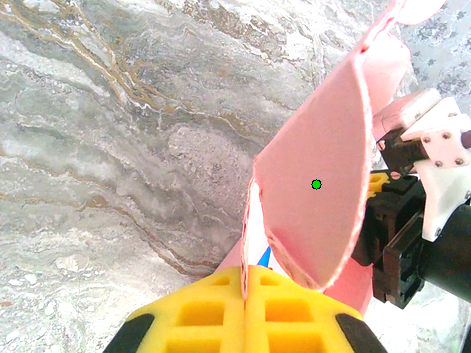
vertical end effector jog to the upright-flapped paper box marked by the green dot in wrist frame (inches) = 1.7 up
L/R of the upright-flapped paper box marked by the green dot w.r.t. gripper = right
